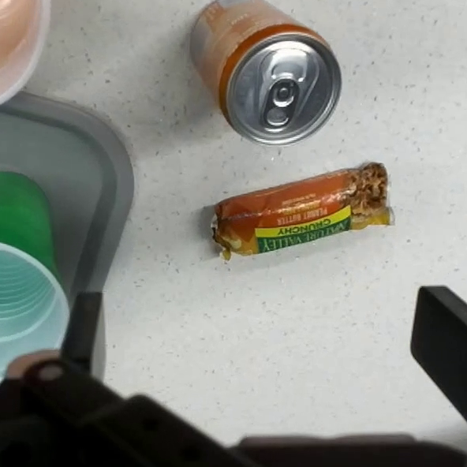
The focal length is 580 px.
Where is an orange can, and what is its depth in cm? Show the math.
Pixel: (267, 65)
Opposite edges: (214, 97), (317, 34)
Span in the image = sqrt((317 - 214)**2 + (97 - 34)**2) = 121 px
Real span ~ 5.2 cm
Depth = focal length * real span / span in the image = 580 * 5.2 / 121 = 24.9 cm
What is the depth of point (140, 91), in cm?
36.4
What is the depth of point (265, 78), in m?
0.261
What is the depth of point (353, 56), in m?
0.365
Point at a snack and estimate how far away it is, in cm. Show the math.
Pixel: (270, 219)
Opposite edges: (213, 231), (386, 192)
Span in the image = sqrt((386 - 213)**2 + (231 - 192)**2) = 177 px
Real span ~ 12.2 cm
Depth = focal length * real span / span in the image = 580 * 12.2 / 177 = 40.0 cm
